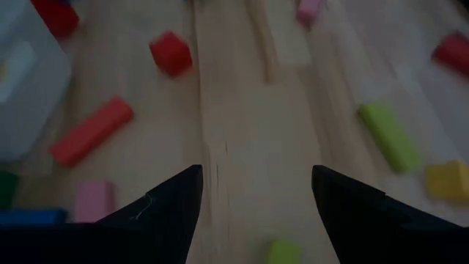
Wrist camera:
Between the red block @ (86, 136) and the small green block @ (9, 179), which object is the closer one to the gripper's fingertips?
the red block

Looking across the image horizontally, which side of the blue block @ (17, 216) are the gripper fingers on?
right

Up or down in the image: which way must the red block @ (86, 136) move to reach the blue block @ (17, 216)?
down

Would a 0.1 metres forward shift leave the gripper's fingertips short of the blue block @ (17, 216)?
no

